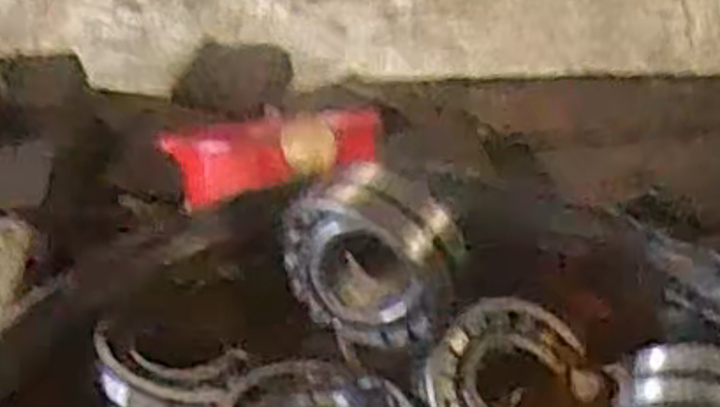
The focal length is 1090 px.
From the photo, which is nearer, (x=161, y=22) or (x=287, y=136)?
(x=287, y=136)

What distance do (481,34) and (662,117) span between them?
27.0 cm

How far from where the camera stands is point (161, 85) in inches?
51.51

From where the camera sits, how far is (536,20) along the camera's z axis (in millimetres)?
1463

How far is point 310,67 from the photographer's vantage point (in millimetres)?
1385

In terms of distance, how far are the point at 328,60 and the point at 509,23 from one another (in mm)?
253

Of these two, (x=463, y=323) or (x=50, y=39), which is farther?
(x=50, y=39)

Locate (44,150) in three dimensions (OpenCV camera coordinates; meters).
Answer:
(-0.330, -0.055, 1.145)

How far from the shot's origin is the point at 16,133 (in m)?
1.14

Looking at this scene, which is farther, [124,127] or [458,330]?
[124,127]

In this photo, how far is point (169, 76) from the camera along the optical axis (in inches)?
51.11

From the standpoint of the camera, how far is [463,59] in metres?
1.38

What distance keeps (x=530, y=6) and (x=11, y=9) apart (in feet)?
2.29

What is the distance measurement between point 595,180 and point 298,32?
0.49 m

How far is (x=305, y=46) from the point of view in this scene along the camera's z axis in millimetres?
1454

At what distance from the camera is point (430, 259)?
2.049ft

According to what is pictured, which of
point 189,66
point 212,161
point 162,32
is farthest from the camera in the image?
point 162,32

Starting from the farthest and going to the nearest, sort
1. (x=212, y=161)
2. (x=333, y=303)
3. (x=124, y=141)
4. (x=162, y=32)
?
(x=162, y=32), (x=124, y=141), (x=212, y=161), (x=333, y=303)

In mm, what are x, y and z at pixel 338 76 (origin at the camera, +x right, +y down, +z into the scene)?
(-26, -158, 1369)

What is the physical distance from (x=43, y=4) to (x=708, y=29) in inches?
35.05

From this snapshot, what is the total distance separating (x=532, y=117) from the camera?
1309mm

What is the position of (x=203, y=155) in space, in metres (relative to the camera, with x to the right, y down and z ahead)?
(-0.125, -0.038, 0.867)

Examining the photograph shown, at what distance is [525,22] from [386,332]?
88.0cm
